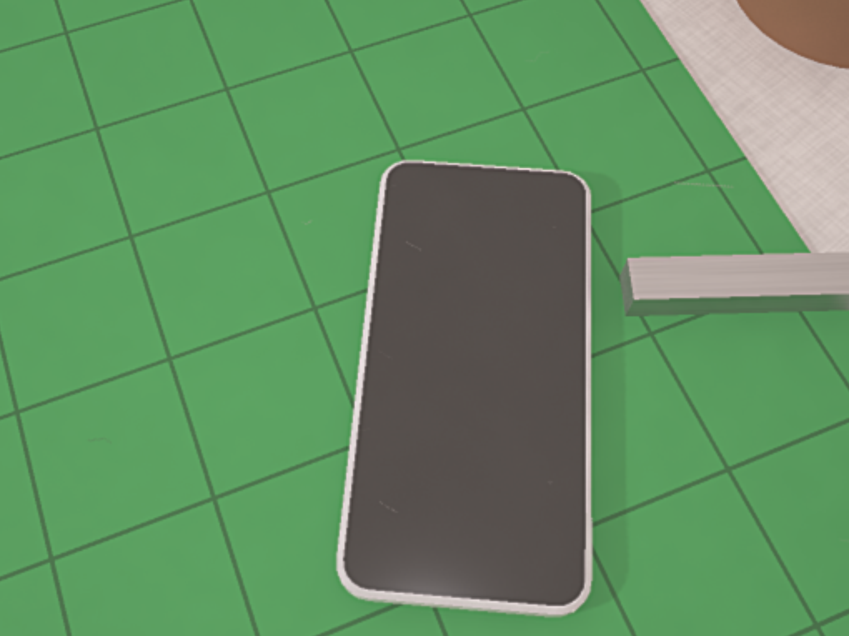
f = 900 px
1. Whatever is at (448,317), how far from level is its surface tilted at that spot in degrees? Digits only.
0
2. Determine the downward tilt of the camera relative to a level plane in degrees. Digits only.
63
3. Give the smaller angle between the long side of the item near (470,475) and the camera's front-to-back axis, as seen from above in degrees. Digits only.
2
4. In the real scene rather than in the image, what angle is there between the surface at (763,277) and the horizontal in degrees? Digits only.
0
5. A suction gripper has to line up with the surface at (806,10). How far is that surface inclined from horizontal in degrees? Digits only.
90
